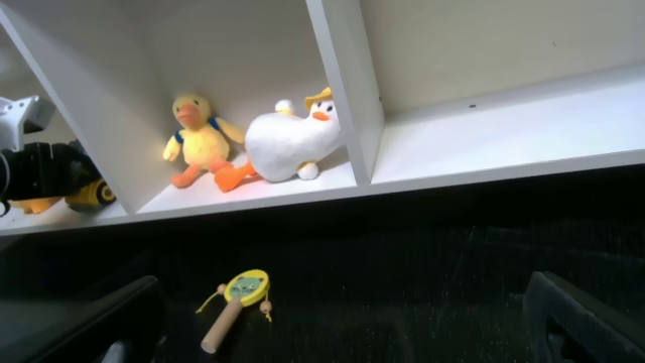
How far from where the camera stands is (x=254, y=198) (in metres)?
0.361

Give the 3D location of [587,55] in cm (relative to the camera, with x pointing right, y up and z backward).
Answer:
(31.7, 15.3, -38.9)

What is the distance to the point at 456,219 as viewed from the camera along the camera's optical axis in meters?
0.367

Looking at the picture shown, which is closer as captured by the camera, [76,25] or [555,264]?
[555,264]

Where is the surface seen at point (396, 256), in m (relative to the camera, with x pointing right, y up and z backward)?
(0.079, -0.075, -0.345)

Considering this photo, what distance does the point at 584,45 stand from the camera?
38.5 centimetres

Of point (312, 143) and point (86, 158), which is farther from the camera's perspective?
point (86, 158)

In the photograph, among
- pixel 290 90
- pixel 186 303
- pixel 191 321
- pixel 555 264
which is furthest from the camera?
pixel 290 90

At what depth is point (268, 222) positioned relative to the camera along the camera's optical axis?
482 mm

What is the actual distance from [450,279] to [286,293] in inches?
6.41

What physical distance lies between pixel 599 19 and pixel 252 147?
1.365 ft

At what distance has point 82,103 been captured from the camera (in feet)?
1.270

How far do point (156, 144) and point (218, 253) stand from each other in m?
0.184

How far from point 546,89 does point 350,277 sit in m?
0.323

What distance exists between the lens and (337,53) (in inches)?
10.63

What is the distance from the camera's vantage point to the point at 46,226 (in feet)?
1.620

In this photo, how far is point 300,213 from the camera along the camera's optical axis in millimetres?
476

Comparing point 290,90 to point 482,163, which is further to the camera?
point 290,90

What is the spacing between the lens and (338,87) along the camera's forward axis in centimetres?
27.6

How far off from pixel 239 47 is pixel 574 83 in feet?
1.388

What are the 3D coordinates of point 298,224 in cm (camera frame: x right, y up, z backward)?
(-3.0, -5.4, -45.2)

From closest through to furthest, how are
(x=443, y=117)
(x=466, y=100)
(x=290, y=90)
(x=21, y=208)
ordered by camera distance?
1. (x=443, y=117)
2. (x=466, y=100)
3. (x=290, y=90)
4. (x=21, y=208)

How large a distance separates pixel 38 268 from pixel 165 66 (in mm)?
446
